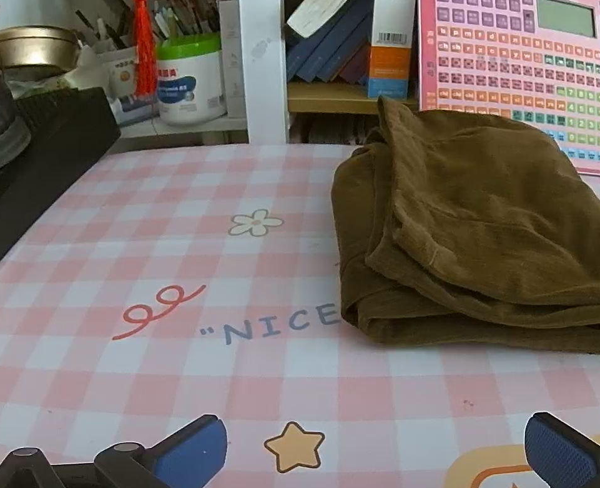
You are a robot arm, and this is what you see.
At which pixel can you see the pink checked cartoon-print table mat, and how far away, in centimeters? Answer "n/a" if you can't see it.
[83, 325], 25.4cm

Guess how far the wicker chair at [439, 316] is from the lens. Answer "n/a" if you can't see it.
n/a

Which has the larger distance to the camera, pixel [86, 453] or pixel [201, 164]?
Pixel [201, 164]

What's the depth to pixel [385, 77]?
43.4cm

